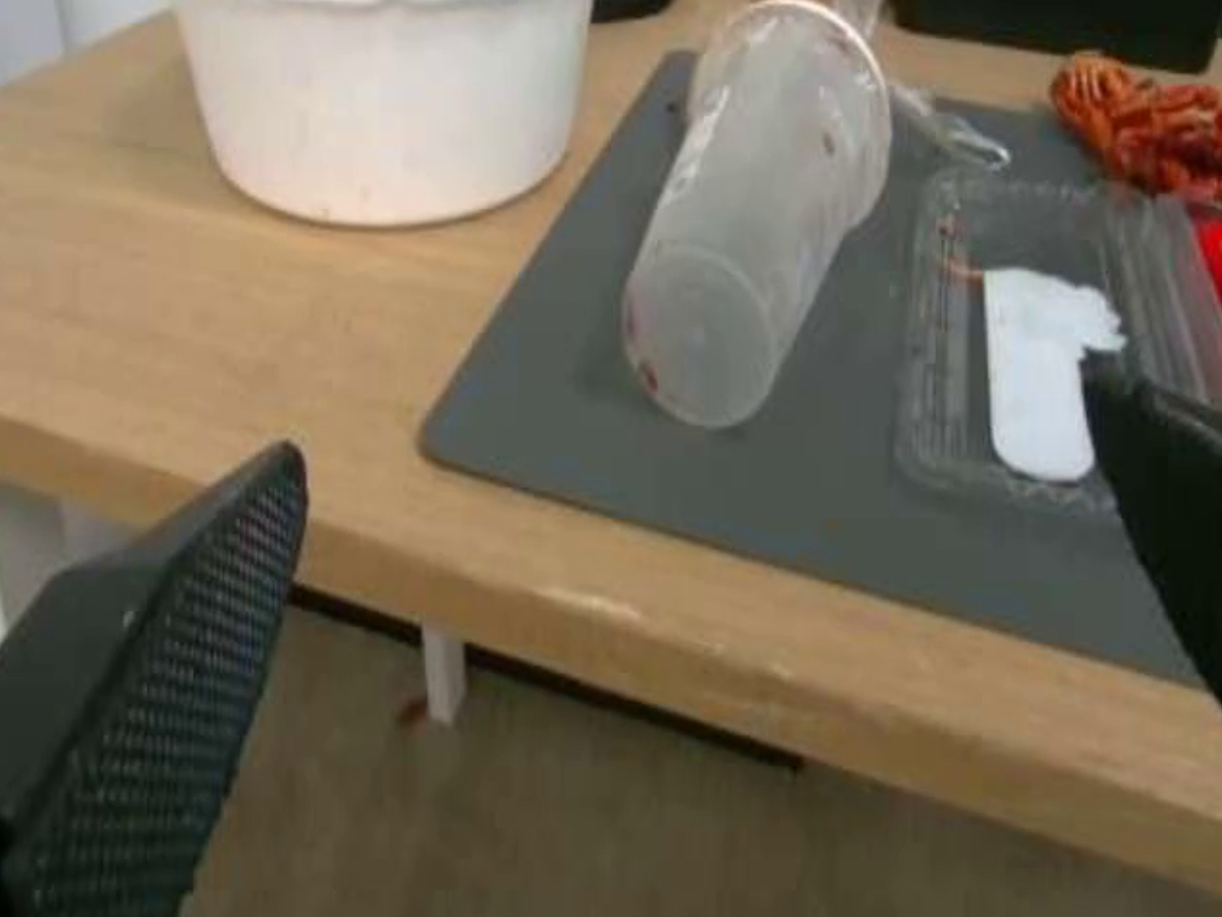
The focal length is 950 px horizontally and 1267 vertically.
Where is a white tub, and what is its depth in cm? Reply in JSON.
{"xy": [381, 12], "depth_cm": 37.7}
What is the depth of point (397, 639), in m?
1.312
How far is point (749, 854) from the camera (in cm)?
111.2
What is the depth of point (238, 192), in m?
0.459
